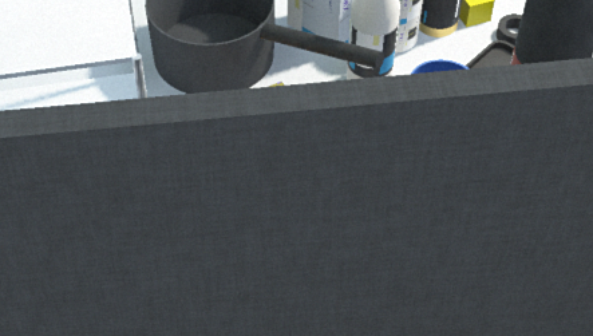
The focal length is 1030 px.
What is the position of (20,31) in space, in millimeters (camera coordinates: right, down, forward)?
(-266, -132, 994)

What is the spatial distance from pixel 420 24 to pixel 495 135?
878mm

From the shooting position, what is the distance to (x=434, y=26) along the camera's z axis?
1429 millimetres

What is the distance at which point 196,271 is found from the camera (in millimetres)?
647

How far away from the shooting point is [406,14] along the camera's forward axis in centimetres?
136.4

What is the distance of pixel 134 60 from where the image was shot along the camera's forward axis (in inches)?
38.24

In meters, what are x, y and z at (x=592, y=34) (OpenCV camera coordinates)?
(0.321, -0.145, 1.130)

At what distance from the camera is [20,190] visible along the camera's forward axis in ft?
1.862

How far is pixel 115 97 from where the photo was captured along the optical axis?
1354mm

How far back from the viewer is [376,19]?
1.256 meters

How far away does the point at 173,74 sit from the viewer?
53.26 inches
